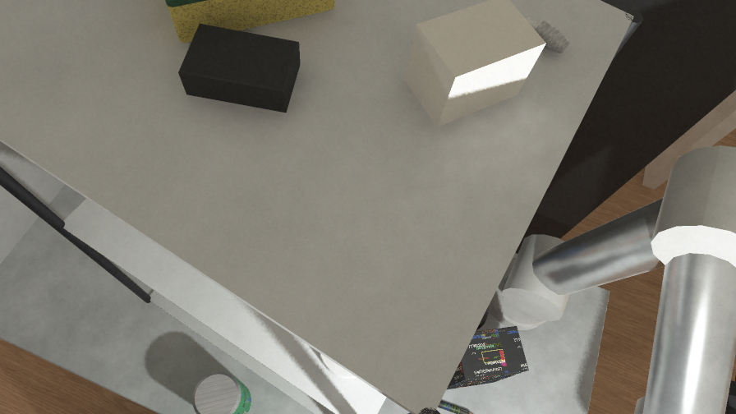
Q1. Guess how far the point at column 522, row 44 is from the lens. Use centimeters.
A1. 24.8

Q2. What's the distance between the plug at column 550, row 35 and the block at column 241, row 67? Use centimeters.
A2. 18.6

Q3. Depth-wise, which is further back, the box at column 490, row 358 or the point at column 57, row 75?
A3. box at column 490, row 358

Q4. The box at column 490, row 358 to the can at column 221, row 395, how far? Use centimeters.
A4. 38.2

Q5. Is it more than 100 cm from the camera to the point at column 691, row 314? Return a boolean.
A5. false

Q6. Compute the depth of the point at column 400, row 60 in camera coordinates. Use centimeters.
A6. 29.1

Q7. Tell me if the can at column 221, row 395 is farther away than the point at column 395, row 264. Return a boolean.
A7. true

